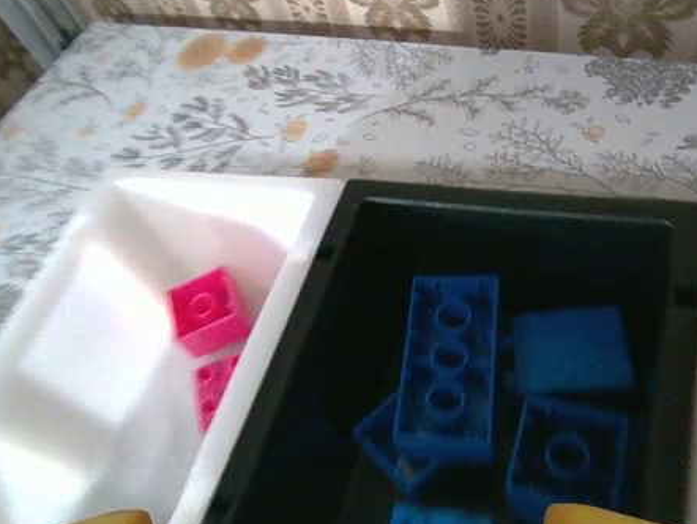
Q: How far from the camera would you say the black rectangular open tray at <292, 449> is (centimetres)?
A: 19.4
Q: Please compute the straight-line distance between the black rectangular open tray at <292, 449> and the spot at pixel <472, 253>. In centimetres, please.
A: 9.3
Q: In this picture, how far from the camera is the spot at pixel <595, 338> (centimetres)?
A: 21.4
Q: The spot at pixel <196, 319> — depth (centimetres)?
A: 28.9
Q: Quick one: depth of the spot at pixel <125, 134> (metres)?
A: 0.435
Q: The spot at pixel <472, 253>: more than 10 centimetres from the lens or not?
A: yes
